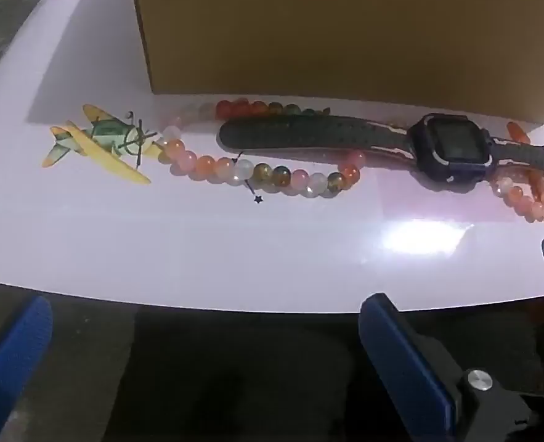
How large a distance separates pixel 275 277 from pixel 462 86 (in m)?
0.186

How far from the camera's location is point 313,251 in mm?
174

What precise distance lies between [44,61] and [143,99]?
89 mm

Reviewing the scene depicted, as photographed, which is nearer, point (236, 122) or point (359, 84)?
point (236, 122)

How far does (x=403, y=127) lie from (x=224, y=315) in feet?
0.490

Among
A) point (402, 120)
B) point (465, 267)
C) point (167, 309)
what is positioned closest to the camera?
point (167, 309)

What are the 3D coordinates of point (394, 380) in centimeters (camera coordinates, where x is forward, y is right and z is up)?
(8.9, 3.3, -4.1)

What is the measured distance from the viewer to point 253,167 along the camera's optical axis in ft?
0.620

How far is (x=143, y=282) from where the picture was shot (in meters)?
0.156

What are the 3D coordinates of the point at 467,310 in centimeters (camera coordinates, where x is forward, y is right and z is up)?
(17.2, 10.2, -4.6)

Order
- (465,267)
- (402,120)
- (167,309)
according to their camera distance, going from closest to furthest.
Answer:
1. (167,309)
2. (465,267)
3. (402,120)

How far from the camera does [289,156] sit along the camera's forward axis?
0.643 feet

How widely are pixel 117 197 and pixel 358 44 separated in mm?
156

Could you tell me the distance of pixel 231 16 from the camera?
6.91 inches

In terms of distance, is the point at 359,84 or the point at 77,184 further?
the point at 359,84

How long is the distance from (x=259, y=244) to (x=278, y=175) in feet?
0.126

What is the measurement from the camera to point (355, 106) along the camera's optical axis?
0.718ft

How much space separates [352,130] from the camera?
0.650 ft

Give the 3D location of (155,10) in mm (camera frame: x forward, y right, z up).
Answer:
(163, -55, 106)

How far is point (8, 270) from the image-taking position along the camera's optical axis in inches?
5.77

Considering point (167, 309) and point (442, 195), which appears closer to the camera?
point (167, 309)

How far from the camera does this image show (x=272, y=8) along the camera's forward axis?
0.172 m

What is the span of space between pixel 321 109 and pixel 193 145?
0.078 m
